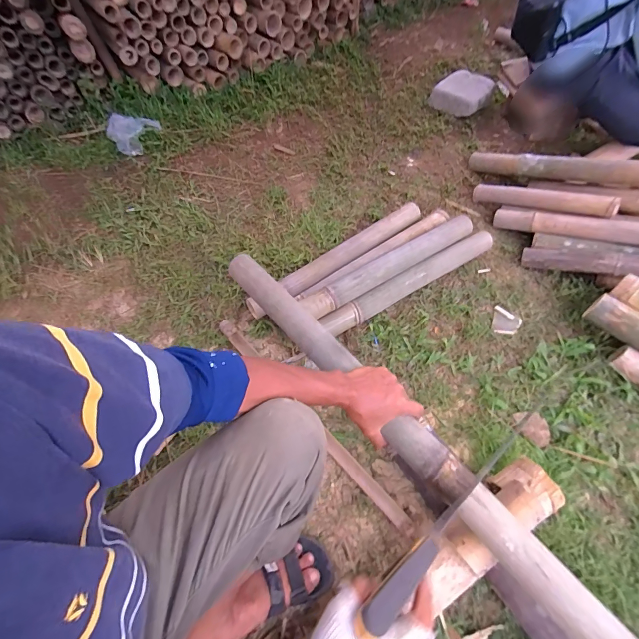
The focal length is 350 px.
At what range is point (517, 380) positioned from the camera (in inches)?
33.83

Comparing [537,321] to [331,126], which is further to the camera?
[331,126]

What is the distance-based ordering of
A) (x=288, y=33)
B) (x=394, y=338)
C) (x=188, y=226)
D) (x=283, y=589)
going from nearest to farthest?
(x=283, y=589) < (x=394, y=338) < (x=188, y=226) < (x=288, y=33)

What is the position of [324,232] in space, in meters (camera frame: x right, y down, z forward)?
(0.015, -0.279, 1.131)

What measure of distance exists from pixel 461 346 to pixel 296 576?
64.5 cm

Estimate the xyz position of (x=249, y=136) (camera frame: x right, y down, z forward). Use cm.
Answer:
(-28.0, -73.6, 142.7)

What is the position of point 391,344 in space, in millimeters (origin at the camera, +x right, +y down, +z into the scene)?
(186, 64, 922)

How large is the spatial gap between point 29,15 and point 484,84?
172.0 cm

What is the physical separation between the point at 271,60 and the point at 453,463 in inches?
75.10

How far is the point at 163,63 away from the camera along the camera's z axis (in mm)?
1498

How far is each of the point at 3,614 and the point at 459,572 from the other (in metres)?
0.578

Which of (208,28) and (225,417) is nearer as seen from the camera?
(225,417)

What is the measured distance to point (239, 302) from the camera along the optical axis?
1011 mm

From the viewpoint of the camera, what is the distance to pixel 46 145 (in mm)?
1393

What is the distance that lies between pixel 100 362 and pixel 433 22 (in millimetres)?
2552

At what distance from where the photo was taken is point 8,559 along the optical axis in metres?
0.168

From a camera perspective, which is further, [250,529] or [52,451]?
[250,529]

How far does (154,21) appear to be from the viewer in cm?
138.7

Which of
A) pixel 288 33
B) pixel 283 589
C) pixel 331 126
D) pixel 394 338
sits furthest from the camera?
pixel 288 33

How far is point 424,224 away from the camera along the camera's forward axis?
1.071 meters

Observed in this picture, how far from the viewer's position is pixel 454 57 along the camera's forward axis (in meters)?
1.857

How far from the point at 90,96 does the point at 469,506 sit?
6.326 feet

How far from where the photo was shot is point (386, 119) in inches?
59.16
